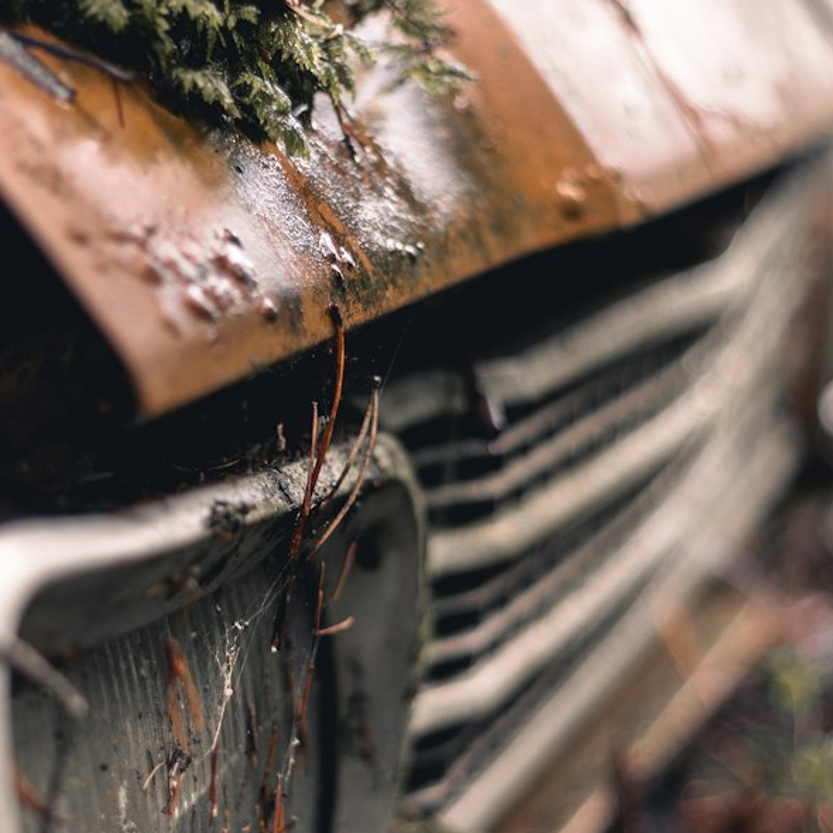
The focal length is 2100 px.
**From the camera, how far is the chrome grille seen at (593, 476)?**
around 140.7 cm

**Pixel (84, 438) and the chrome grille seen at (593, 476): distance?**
around 63.6 cm

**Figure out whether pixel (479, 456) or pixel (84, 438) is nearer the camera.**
pixel (84, 438)

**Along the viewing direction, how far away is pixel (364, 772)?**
around 112.0 cm

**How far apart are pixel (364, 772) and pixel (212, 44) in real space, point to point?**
around 40.5 cm

